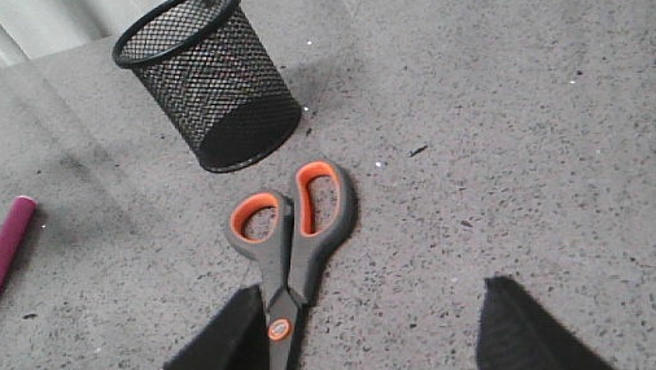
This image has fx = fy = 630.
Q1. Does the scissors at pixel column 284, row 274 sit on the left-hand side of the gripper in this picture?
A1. Yes.

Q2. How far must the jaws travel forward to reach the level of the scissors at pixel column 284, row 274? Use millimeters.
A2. 186 millimetres.

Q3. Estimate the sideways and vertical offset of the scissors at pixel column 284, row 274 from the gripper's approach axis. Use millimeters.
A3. Left by 45 millimetres, down by 100 millimetres.

